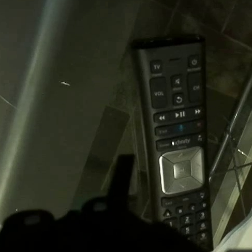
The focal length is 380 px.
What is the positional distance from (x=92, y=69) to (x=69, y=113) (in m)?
0.037

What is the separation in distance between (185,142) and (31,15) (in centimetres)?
13.2

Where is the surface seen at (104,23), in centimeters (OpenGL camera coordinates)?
(-1.4, 7.1, -26.4)

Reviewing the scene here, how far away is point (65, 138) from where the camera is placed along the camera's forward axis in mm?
284

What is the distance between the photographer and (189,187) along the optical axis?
0.279m

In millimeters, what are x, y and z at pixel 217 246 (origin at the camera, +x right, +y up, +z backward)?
(79, -104, -321)

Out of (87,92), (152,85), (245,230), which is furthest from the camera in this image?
(245,230)

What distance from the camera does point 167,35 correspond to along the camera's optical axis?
263mm

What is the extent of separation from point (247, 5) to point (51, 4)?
148 mm

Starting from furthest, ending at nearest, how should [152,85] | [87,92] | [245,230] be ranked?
[245,230] → [87,92] → [152,85]

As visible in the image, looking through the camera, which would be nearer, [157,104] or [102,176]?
[157,104]

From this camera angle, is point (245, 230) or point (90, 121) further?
point (245, 230)

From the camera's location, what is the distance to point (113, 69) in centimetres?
27.5

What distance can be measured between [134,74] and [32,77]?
0.069 meters

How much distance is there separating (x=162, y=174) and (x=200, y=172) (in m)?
0.029

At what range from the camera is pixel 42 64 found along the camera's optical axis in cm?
26.4

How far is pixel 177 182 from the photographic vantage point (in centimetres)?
27.5

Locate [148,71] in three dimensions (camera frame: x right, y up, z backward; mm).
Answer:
(15, 36, -248)

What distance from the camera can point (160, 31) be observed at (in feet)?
0.907

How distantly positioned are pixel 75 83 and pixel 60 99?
0.052 ft

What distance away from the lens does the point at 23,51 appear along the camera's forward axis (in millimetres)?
259

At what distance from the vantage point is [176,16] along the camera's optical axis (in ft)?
0.909

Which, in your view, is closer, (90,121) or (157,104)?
(157,104)
